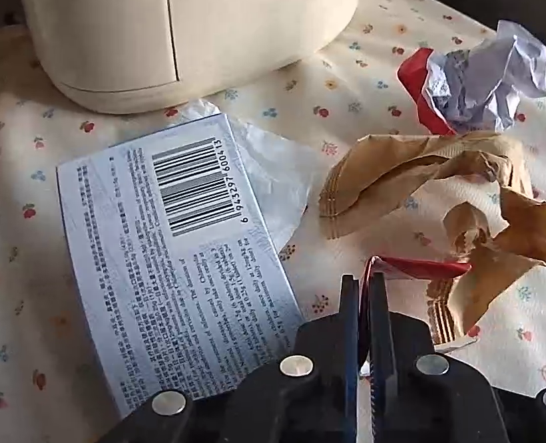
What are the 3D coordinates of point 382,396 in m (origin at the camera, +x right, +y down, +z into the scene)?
(0.020, 0.034, 0.072)

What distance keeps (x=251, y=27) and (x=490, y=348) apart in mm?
177

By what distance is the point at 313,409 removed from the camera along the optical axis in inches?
2.87

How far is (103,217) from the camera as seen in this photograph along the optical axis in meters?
0.120

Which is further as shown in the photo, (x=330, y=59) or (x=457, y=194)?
(x=330, y=59)

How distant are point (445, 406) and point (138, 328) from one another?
0.083 metres

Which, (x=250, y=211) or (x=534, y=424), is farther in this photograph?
(x=250, y=211)

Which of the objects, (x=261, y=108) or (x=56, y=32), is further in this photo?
(x=261, y=108)

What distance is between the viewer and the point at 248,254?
0.391ft

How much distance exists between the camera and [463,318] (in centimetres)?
12.6

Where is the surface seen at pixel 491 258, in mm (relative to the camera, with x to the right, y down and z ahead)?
(71, 13, 121)

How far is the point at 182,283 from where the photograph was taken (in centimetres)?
11.5

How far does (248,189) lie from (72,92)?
0.124 meters

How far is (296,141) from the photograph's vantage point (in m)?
0.188

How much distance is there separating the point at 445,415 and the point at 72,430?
12.3 centimetres

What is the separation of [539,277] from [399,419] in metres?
0.130

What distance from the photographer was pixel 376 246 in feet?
0.532

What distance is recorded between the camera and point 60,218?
164 mm

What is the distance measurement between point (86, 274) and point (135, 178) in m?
0.033

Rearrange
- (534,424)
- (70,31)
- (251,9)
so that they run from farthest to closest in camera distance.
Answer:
(251,9) > (70,31) > (534,424)

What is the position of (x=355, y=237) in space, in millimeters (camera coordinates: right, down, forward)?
(33, 7, 164)

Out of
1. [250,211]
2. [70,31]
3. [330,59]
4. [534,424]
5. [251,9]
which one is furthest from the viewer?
[330,59]

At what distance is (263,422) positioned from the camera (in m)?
0.067
